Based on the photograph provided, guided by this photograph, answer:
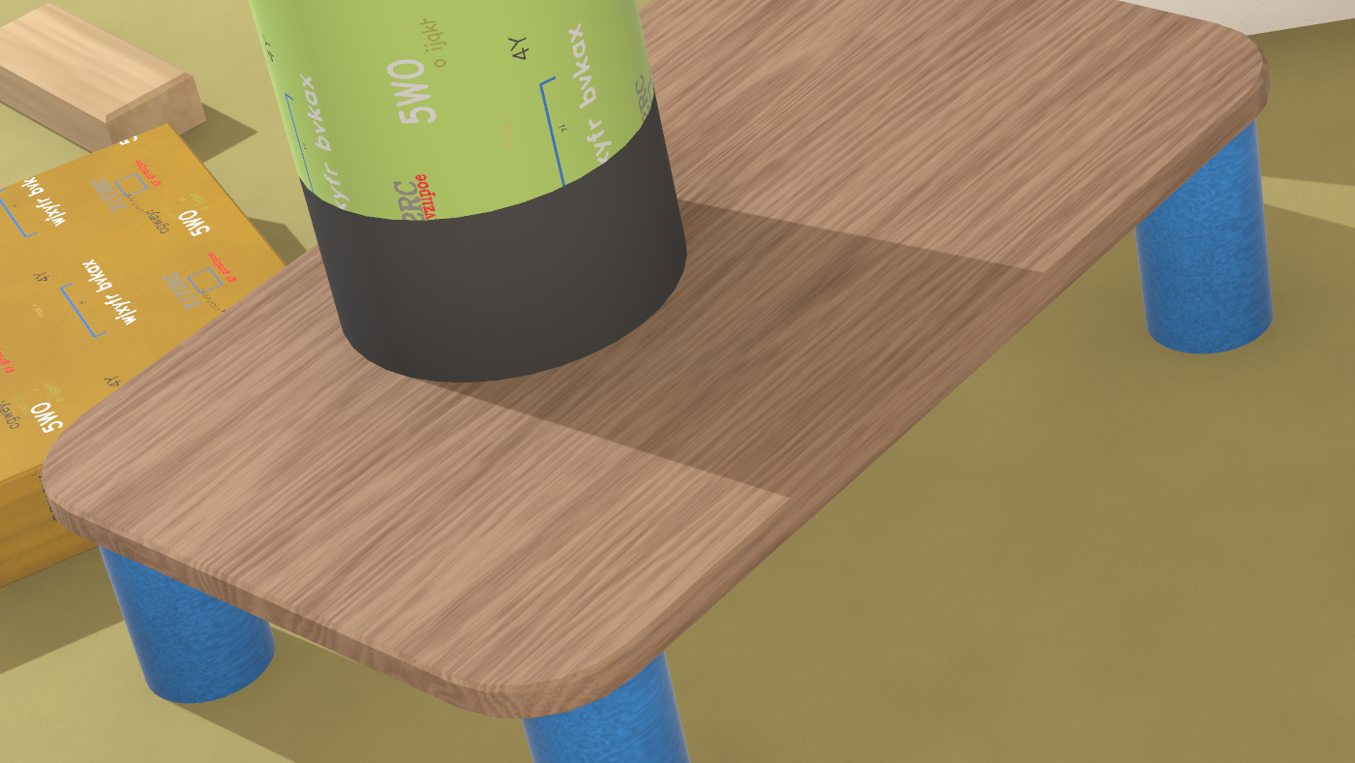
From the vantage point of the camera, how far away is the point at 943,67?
2.482 ft

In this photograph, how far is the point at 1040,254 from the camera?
688 mm

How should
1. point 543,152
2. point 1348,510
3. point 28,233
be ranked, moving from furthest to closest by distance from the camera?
point 28,233 → point 1348,510 → point 543,152

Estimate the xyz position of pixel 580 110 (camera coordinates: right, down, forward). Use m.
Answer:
(-0.019, -0.053, 0.661)

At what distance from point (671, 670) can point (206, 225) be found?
20.0 centimetres

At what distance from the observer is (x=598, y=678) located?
0.61m

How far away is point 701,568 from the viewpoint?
24.50 inches

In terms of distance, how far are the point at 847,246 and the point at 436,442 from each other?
0.10m

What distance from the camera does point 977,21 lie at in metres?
0.77

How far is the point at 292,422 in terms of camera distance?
686mm

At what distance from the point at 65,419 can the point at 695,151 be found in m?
0.16

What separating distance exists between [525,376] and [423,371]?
2.2cm

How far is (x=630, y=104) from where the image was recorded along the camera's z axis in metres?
0.67

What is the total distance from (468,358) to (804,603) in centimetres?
9.1

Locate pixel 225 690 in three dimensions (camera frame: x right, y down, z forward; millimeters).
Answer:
(-97, 66, 717)

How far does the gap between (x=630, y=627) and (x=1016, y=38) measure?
0.695 feet

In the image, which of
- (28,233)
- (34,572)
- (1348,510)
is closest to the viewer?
(1348,510)

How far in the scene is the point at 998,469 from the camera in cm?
73.5

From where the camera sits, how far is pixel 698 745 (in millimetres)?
678

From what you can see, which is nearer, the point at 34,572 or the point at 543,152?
the point at 543,152

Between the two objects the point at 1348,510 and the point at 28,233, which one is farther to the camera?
the point at 28,233

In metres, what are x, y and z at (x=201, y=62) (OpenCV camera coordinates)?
(-0.136, -0.091, 0.957)
